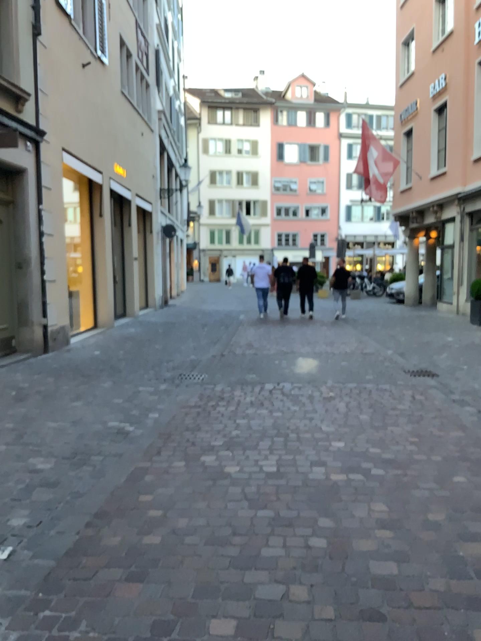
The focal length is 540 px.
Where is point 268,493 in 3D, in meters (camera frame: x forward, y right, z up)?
(3.12, 0.17, -1.04)

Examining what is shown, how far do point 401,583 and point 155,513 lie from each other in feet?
4.34

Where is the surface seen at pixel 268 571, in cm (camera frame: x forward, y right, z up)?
(231, 12, -110)

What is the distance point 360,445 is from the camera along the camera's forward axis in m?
3.95

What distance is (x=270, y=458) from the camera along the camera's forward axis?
3.73 m

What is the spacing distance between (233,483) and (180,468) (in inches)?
18.4

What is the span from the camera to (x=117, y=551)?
2.53m

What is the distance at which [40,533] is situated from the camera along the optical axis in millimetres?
2738

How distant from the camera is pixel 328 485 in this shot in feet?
10.6

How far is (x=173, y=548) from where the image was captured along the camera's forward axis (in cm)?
253

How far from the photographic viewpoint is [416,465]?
11.6ft

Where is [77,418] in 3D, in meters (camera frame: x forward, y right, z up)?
(4.80, -1.44, -0.93)

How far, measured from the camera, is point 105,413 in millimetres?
4977

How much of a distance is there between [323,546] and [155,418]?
261cm

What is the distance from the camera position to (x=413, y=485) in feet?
10.6
